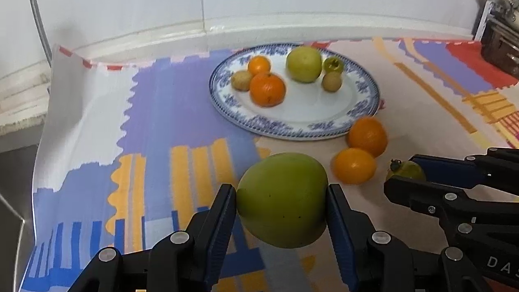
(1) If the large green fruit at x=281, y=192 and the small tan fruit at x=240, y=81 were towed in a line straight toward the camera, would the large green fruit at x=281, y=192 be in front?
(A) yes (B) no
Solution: (A)
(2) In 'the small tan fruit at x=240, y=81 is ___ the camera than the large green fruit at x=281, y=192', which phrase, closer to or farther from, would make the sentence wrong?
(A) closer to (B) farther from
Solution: (A)
